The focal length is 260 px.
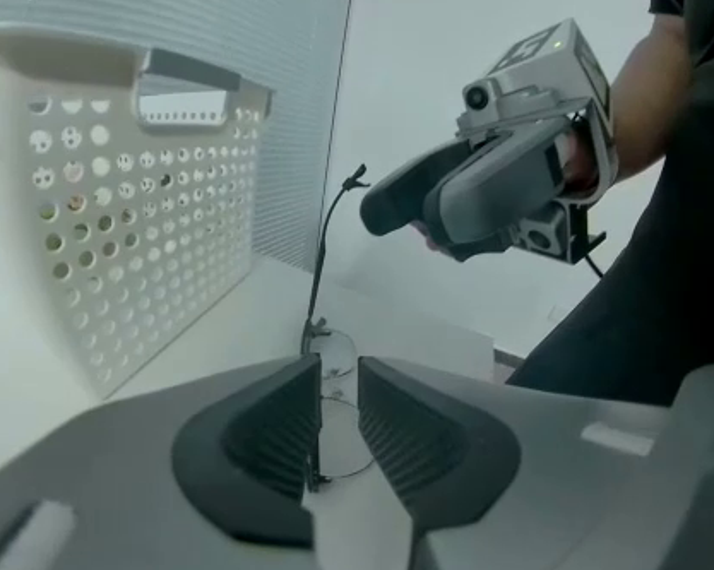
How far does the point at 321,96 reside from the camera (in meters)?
0.745

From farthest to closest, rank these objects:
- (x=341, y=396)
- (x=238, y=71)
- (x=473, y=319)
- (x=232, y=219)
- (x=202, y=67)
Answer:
(x=473, y=319) → (x=238, y=71) → (x=232, y=219) → (x=341, y=396) → (x=202, y=67)

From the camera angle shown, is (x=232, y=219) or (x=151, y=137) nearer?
(x=151, y=137)

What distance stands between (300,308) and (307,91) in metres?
0.771

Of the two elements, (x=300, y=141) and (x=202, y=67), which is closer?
(x=202, y=67)

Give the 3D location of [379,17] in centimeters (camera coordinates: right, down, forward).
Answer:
(10.1, -94.7, 62.4)

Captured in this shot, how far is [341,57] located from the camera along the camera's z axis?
28.84 inches

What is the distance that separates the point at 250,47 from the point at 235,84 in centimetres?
53.4

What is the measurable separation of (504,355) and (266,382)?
4.437ft

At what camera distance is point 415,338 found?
0.271 m

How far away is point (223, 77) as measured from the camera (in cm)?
12.7

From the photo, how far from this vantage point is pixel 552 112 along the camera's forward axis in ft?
0.341

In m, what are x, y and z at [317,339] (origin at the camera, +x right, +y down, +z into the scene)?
(-0.037, 0.053, 0.245)

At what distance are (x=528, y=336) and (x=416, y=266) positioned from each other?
62.2 cm

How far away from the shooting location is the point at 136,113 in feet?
0.293

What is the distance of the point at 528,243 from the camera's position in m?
0.176

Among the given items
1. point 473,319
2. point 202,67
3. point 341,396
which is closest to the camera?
point 202,67

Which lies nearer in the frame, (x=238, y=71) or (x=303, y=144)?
(x=238, y=71)

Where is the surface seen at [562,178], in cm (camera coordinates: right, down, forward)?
(9.9, -4.5, 9.8)

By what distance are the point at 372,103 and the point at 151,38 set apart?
2.428ft

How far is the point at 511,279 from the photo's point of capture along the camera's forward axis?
3.246 ft

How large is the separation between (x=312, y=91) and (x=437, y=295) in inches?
37.15

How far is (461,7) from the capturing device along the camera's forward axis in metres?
0.538
